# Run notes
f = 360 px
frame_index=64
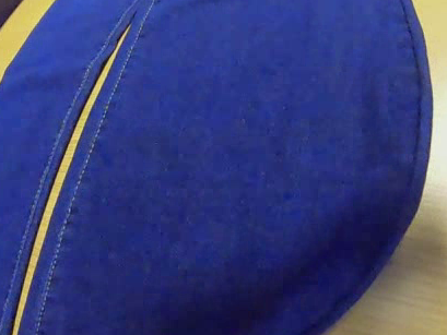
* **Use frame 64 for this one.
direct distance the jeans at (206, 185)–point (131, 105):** 87mm
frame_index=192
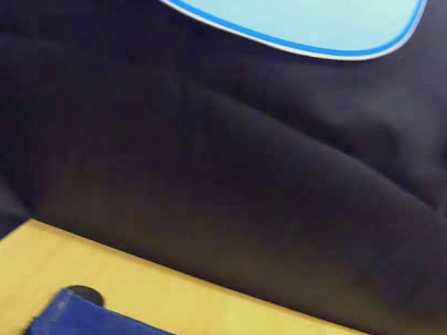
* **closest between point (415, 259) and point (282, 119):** point (282, 119)
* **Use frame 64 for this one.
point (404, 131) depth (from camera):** 131mm
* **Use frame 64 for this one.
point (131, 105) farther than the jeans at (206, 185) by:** 48mm
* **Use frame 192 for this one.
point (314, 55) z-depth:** 285mm
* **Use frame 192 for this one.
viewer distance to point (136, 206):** 386mm
